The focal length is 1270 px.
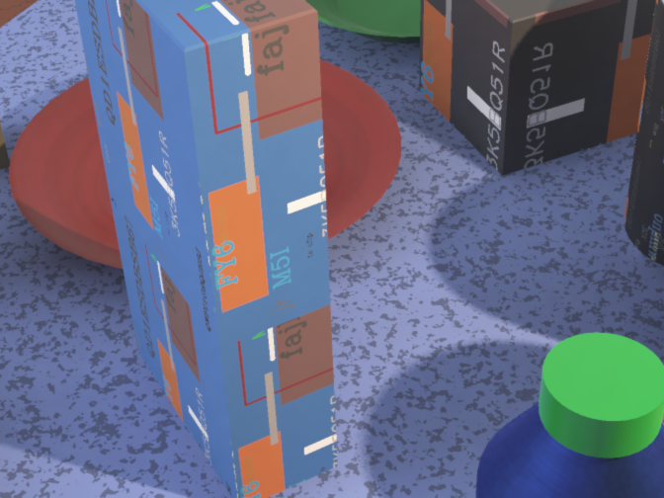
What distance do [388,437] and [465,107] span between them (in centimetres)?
19.8

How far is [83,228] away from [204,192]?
20.9 centimetres

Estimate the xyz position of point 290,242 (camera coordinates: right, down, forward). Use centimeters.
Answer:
(-1.3, -0.2, 38.8)

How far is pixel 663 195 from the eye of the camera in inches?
20.39

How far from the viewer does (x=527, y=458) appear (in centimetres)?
32.2

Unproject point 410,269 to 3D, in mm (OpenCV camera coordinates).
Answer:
(34, 9, 548)

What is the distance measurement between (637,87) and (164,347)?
26.9 centimetres

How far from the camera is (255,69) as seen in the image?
0.345 m

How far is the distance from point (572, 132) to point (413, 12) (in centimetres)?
15.1

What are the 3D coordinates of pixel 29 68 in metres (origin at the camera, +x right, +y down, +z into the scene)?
(-0.164, -0.098, 0.686)

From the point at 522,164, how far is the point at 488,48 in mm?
60

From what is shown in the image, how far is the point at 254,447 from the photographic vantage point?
0.434m

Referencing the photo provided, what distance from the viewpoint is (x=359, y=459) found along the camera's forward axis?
467 millimetres

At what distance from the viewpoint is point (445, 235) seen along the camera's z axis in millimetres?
565

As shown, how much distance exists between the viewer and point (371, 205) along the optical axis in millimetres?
550

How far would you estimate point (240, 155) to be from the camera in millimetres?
359

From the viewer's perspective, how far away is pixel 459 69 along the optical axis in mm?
604
